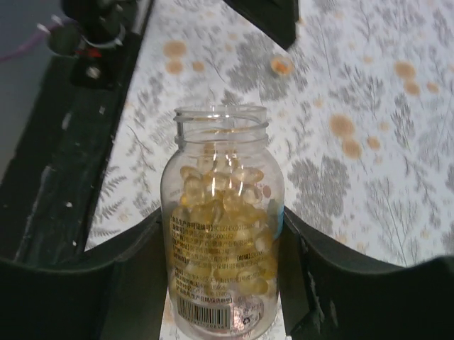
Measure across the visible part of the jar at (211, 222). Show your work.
Actual size ≈ 4.7 cm
Endpoints: (163, 222), (281, 222)
Apparent size = 281 - 163 = 118 px
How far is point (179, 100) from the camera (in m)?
0.43
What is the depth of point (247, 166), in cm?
10.0
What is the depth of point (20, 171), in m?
0.37
